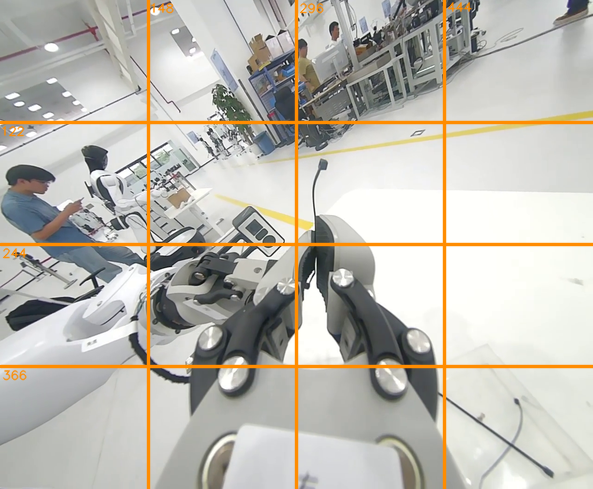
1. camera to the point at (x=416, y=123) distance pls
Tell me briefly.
Maybe 8.4 feet.
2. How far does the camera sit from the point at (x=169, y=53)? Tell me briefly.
That's 17.5 feet.
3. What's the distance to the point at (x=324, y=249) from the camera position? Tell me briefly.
It's 0.4 feet away.
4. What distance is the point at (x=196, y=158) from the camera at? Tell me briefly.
The camera is 19.9 feet from the point at (x=196, y=158).
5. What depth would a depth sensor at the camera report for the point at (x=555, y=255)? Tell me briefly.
Roughly 0.9 feet from the viewpoint.
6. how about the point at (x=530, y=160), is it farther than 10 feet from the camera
Nope
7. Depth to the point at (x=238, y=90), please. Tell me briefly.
15.5 feet.
